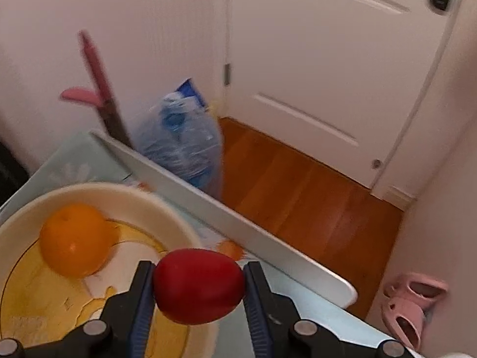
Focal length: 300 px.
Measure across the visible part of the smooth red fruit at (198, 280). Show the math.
Physical size ~ 2.9 cm
Edges: (196, 248), (201, 323)
Apparent size = sqrt((201 - 196)**2 + (323 - 248)**2) = 75 px
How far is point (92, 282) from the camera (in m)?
0.221
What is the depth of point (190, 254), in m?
0.112
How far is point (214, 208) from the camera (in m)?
0.221
